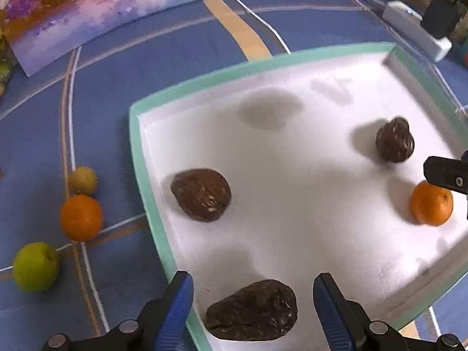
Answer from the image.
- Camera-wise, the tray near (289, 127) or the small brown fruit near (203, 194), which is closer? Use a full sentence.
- When the tray near (289, 127) and the small brown fruit near (203, 194) are compared by distance to the camera, the closer is the small brown fruit.
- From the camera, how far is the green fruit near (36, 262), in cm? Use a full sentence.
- Measured from the camera, the green fruit near (36, 262) is 14.1 centimetres away.
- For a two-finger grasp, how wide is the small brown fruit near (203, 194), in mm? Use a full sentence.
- A grasp on the small brown fruit near (203, 194) requires a jaw opening of about 34 millimetres.
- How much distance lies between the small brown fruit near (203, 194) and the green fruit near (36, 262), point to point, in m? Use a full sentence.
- Going straight from the small brown fruit near (203, 194) to the green fruit near (36, 262) covers 0.140 metres.
